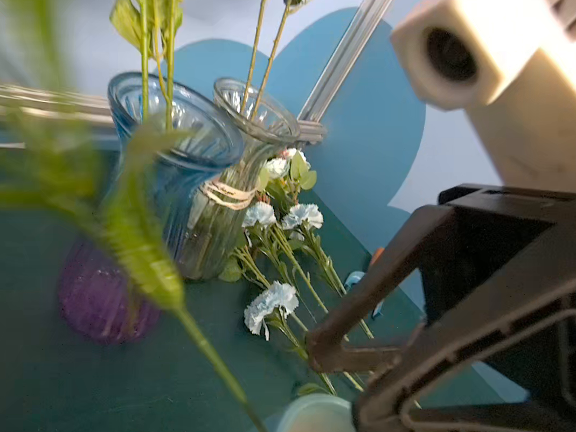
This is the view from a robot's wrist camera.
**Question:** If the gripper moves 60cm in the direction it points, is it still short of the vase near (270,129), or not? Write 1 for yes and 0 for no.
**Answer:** 0

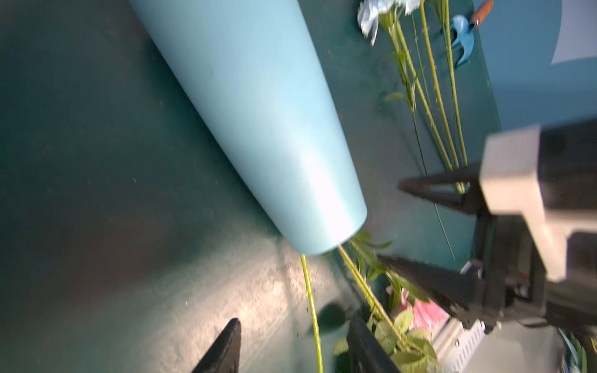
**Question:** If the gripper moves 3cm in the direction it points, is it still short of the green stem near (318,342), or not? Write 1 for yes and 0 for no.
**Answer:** 1

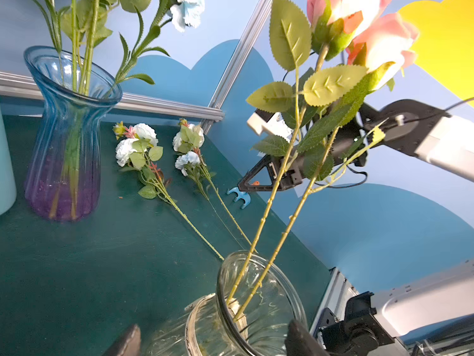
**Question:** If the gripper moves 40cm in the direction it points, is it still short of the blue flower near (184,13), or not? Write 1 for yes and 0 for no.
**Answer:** 0

